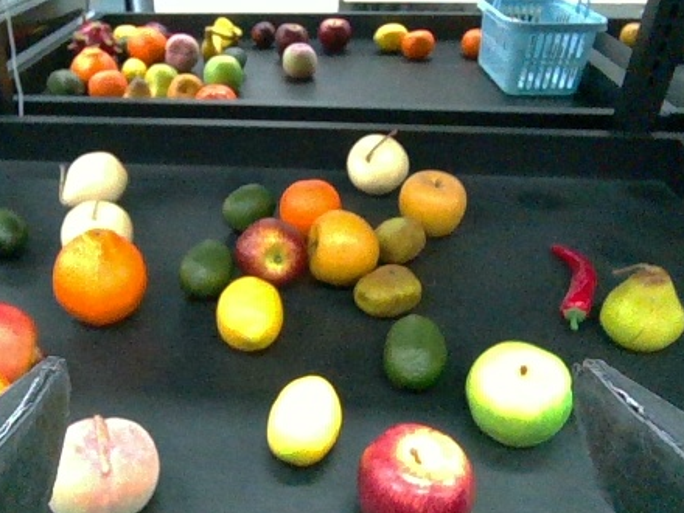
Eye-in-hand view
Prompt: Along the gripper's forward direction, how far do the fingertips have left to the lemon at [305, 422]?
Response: 29 cm

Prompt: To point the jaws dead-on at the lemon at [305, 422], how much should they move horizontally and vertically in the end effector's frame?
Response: right by 2 cm and down by 31 cm

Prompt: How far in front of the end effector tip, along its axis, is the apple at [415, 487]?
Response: 20 cm

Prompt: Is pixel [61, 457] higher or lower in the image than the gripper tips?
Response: lower

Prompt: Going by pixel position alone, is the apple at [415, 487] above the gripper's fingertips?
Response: no

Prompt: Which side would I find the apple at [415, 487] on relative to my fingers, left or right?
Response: right

